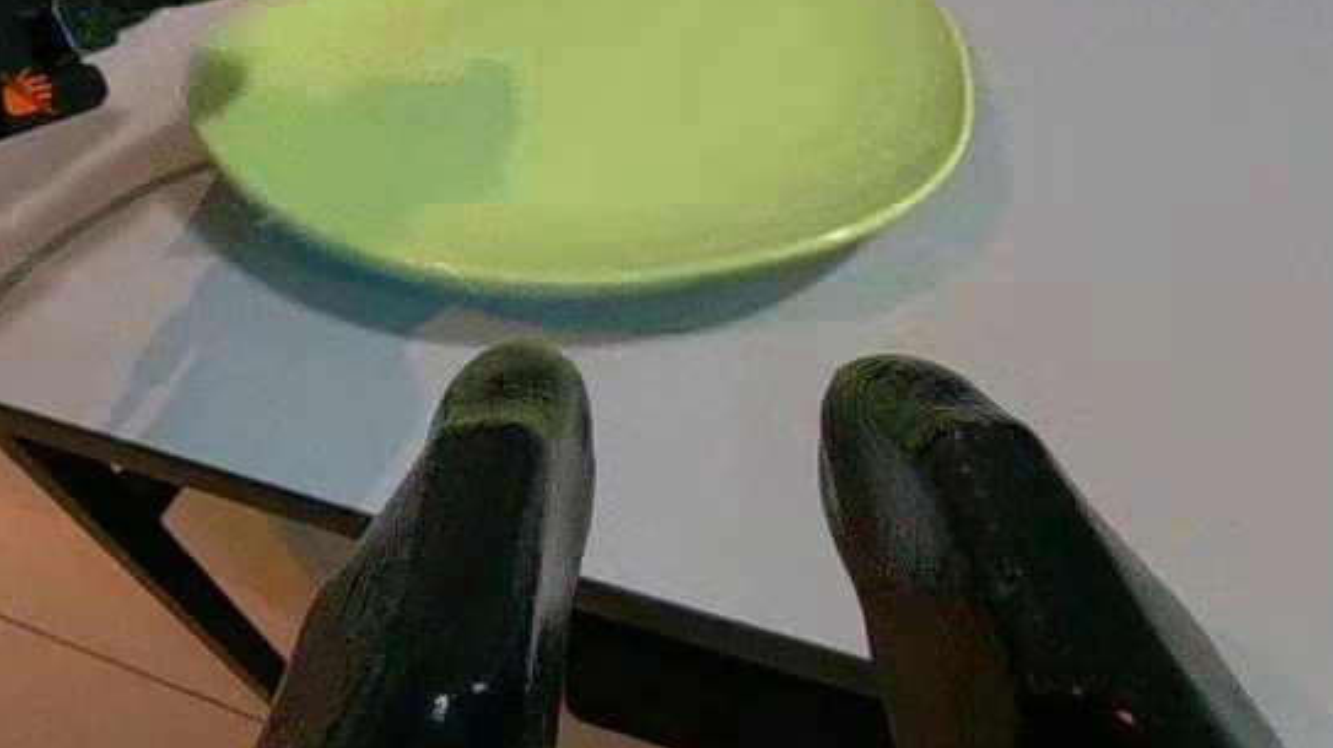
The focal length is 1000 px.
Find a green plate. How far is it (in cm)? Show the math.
Location: (487, 126)
Opposite edges: (228, 176), (944, 13)
Size in the image = √((944 - 228)² + (176 - 13)²) = 734 px
Real size ≈ 20.5 cm
Distance from the camera = focal length · real size / size in the image = 1000 · 20.5 / 734 = 27.9 cm
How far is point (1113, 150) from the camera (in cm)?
24.5
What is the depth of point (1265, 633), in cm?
16.4
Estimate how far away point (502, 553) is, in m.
0.064
